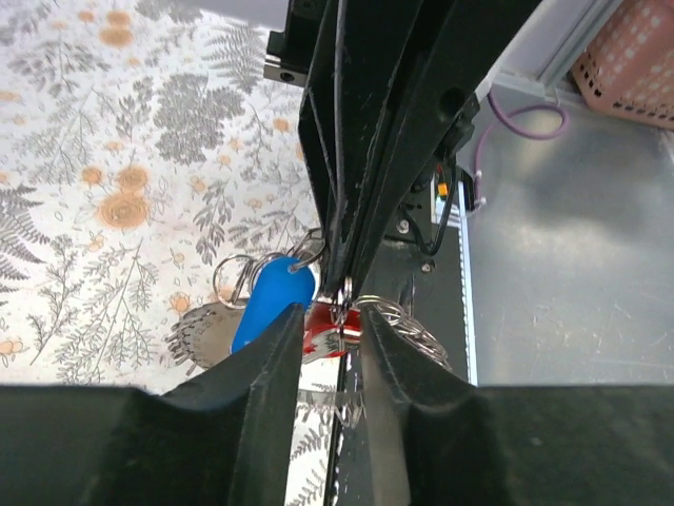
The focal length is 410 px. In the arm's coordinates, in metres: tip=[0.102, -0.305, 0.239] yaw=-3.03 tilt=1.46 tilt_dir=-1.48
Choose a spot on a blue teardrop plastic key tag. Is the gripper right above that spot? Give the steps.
Blue teardrop plastic key tag: pixel (279, 289)
Where the gripper would land: (321, 325)
Error right in the picture ≈ -0.018 m
Error up in the picture ≈ 0.007 m
Picture right, in the arm's axes = (cos(yaw), sin(yaw)) = (cos(-3.03), sin(-3.03)) = (-0.994, -0.111)
Picture up, in the arm's axes = (-sin(yaw), cos(yaw)) = (0.111, -0.994)
Move = error right * picture right + error up * picture up = -0.018 * (-0.994, -0.111) + 0.007 * (0.111, -0.994) = (0.019, -0.005) m
New position = tip + move = (0.102, -0.305) + (0.019, -0.005) = (0.121, -0.310) m
Length of the move = sqrt(0.019^2 + (-0.005)^2) = 0.01965 m
Lined up (within 0.02 m)? 0.01965 < 0.02, so yes
